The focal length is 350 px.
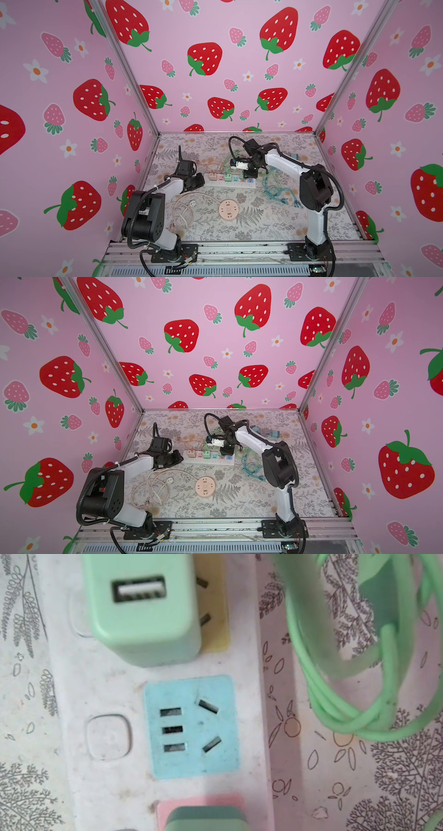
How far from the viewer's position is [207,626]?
13.0 cm

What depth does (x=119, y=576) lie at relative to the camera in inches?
3.29

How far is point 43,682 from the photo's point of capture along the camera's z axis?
155 mm

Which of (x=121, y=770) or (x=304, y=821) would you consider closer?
(x=121, y=770)

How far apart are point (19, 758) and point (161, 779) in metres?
0.075

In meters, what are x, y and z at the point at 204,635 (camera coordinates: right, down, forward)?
(-0.006, -0.018, 0.130)

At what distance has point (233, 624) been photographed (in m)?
0.130

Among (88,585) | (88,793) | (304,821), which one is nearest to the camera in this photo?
(88,585)

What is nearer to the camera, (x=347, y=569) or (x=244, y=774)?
(x=244, y=774)

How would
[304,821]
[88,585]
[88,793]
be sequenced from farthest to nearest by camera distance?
[304,821]
[88,793]
[88,585]

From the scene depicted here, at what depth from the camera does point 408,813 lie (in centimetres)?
16.6

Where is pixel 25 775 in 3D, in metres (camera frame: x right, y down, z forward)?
(-0.091, 0.036, 0.155)

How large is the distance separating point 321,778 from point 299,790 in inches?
0.46

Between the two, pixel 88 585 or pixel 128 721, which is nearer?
pixel 88 585

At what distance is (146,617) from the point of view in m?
0.084

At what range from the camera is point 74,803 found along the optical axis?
0.127 metres

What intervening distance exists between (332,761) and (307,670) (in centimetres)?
4.9

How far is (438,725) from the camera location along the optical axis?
0.546ft

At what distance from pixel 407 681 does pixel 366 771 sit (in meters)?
0.043

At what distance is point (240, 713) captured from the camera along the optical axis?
0.130 meters

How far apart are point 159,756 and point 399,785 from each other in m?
0.117

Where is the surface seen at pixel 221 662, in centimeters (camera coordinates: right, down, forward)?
(0.0, -0.9, 13.0)

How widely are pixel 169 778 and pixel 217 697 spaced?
34 millimetres
